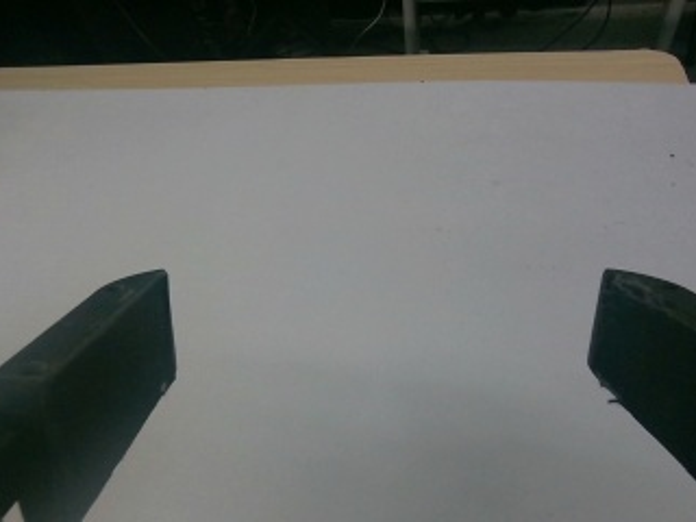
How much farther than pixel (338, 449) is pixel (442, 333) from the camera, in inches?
1.1

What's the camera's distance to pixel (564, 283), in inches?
8.9

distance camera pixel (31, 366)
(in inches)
2.4

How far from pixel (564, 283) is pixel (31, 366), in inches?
8.6

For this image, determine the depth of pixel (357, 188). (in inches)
11.7

